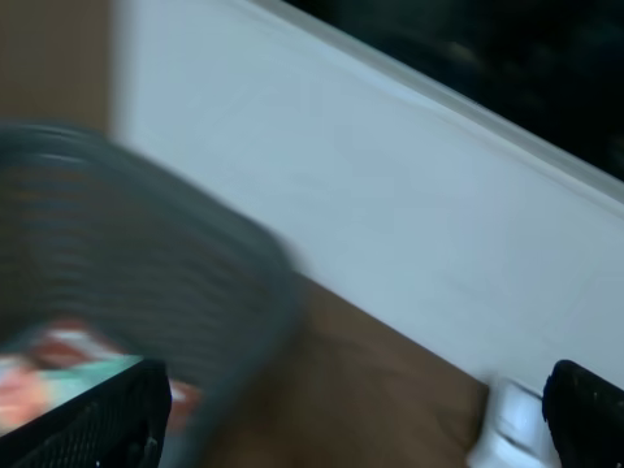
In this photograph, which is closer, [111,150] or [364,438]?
[111,150]

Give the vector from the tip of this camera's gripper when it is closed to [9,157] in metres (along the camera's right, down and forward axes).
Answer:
(-0.265, -0.099, 0.291)

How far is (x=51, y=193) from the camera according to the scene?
0.420m

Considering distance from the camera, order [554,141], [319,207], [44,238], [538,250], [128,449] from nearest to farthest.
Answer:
[128,449]
[44,238]
[554,141]
[538,250]
[319,207]

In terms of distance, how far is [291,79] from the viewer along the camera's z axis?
0.595 m

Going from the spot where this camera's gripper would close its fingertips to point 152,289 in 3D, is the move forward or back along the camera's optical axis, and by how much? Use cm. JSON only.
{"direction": "forward", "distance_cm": 36.0}

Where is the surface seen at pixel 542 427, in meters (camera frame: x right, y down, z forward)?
(0.322, 0.270, 0.554)

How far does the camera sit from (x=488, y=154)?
51.1 centimetres

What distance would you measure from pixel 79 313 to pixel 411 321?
1.550 feet

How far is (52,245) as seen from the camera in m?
0.458

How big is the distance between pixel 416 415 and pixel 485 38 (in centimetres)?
51.8

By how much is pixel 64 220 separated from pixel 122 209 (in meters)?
0.070

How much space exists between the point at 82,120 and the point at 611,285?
2.682 feet

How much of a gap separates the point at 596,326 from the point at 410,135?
36.8cm

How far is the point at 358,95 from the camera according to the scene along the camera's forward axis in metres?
0.559

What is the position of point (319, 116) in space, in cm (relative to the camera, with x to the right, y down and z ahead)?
(1.2, -16.7, 60.1)

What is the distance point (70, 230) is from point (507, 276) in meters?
0.536

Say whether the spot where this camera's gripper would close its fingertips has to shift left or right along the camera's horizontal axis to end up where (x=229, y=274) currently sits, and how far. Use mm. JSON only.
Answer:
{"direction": "left", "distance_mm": 83}

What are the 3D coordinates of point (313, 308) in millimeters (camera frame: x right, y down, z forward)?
(5, 124, 703)

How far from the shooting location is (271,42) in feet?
1.919

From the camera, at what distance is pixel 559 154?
49.7cm

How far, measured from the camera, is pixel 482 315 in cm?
62.1

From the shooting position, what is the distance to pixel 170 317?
46.4 cm

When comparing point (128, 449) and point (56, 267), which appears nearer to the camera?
point (128, 449)

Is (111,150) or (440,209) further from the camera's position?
(440,209)

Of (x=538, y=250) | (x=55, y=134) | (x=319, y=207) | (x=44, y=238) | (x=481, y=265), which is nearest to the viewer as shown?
(x=55, y=134)

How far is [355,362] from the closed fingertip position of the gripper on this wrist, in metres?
0.576
